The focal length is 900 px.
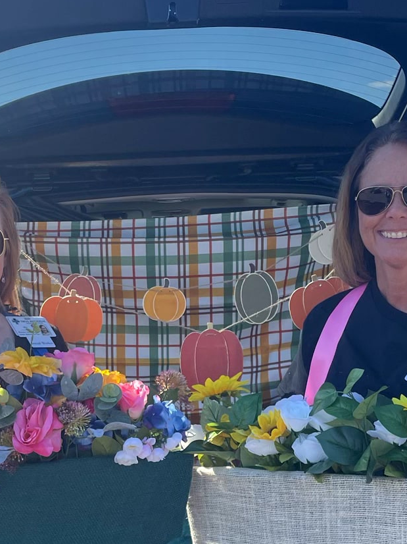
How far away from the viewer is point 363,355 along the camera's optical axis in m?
1.88

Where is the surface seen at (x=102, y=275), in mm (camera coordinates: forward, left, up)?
(3834, 427, -17)

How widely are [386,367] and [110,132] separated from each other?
62.8 inches

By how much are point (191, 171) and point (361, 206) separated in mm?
1587

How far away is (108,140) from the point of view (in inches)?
125

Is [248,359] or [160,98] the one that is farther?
[248,359]

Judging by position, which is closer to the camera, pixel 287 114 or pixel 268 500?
pixel 268 500

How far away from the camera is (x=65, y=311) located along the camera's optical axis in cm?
329

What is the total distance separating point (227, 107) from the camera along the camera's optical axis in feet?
9.92

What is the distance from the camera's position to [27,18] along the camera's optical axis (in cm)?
240

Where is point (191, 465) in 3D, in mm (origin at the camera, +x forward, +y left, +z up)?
(1579, 20, -345)

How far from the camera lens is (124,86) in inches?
111

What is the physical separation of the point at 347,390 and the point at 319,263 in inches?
89.5

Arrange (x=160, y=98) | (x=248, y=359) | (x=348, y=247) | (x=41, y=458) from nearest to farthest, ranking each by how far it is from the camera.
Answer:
(x=41, y=458), (x=348, y=247), (x=160, y=98), (x=248, y=359)

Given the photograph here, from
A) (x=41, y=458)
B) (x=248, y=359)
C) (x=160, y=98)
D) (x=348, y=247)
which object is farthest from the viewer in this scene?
(x=248, y=359)

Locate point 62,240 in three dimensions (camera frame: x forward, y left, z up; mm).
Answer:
(3793, 590, 131)

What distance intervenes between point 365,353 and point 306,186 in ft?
6.09

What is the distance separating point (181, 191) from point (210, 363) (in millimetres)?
689

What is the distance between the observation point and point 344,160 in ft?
11.2

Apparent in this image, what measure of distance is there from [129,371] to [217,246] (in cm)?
64

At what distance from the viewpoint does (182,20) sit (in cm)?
231

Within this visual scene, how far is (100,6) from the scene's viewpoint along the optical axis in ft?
7.72

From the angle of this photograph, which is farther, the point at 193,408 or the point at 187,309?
the point at 187,309
